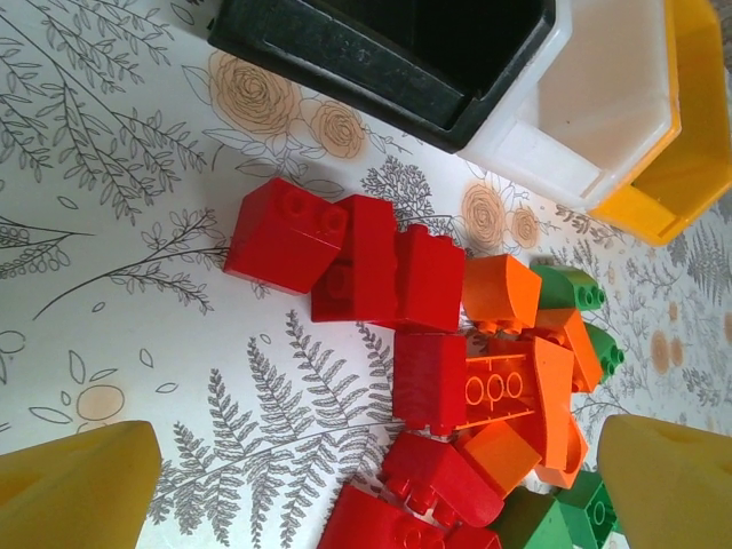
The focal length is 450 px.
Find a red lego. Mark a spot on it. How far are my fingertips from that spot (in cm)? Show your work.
Where the fingertips would meet: at (378, 438), depth ≈ 9.4 cm
Red lego: at (291, 231), depth ≈ 15.4 cm
Ahead = object depth − fingertip depth = 15.4 − 9.4 = 6.0 cm
Right of the fingertips ≈ -2.9 cm
Down from the fingertips ≈ -4.9 cm
Distance = √(ahead² + right² + down²) = √(6.0² + (-2.9)² + (-4.9)²) = 8.3 cm
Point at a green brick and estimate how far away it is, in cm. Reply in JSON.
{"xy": [567, 286], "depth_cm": 26.8}
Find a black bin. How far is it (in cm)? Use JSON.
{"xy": [428, 65], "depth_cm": 18.0}
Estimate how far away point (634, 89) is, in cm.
26.3
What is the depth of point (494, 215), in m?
0.271
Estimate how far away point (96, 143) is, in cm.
14.5
